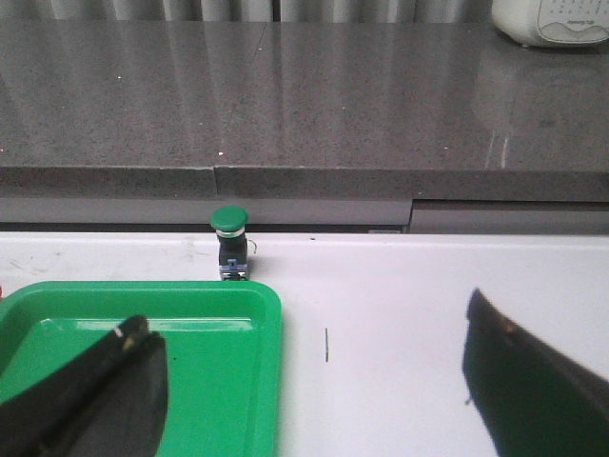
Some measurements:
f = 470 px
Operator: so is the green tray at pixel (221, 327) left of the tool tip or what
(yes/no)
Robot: Yes.
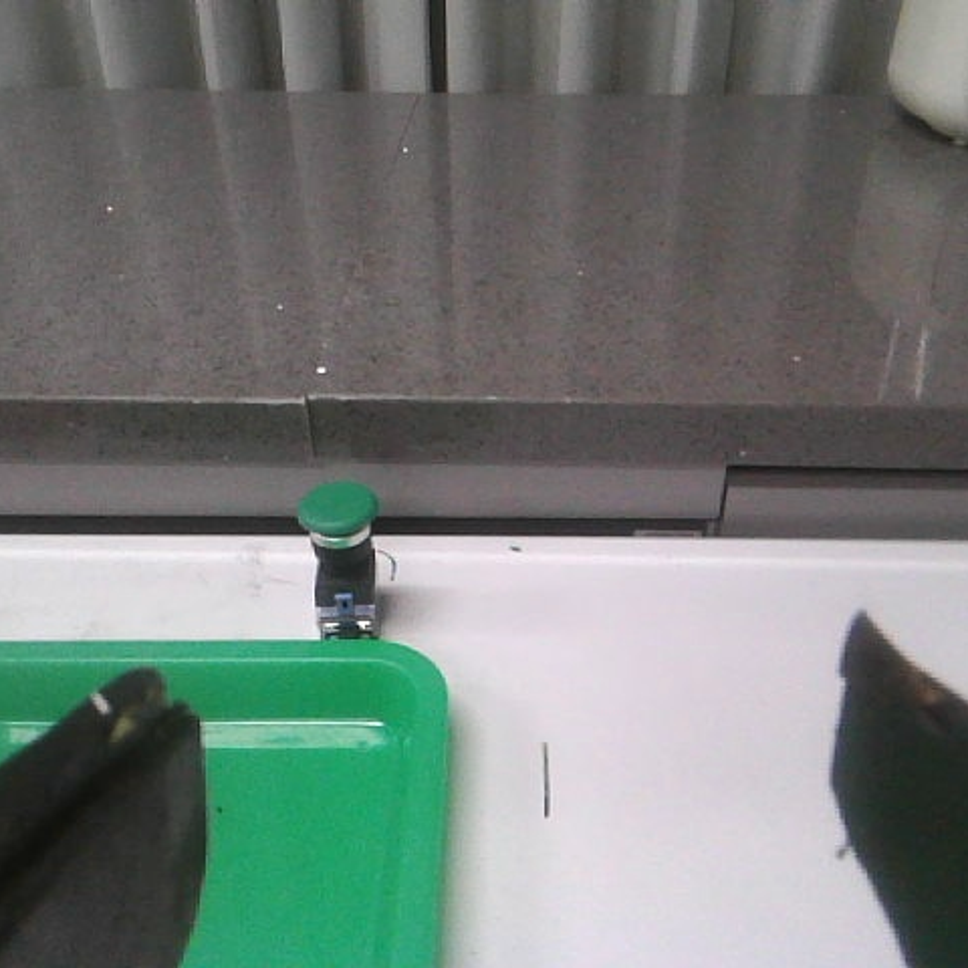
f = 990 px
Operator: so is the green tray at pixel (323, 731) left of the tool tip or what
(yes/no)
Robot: Yes.
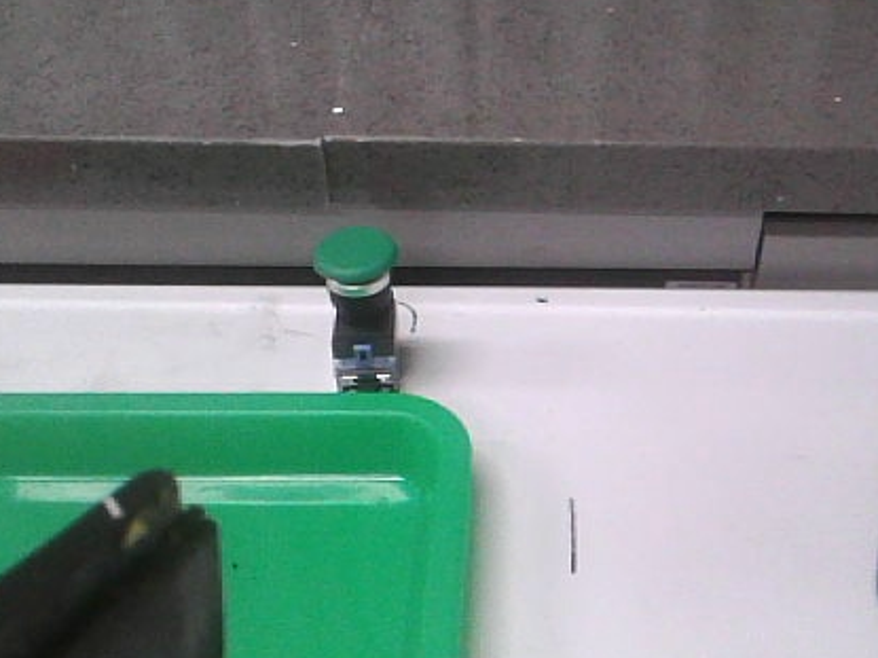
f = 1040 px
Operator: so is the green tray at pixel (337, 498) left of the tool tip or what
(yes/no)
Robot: Yes.
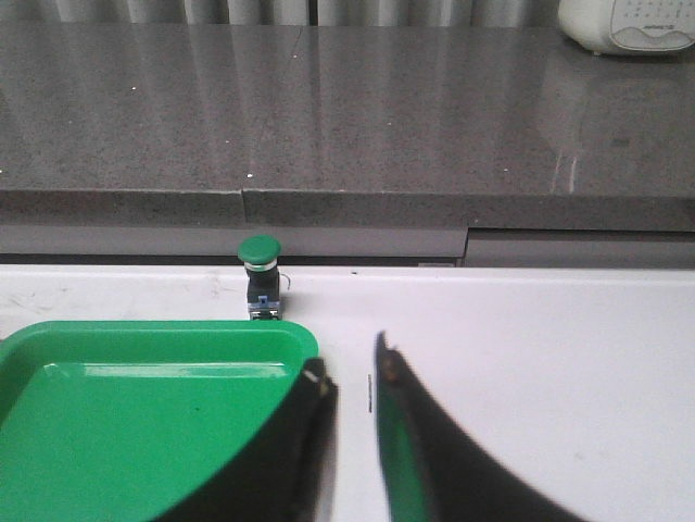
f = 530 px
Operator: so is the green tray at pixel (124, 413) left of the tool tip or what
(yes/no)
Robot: Yes.
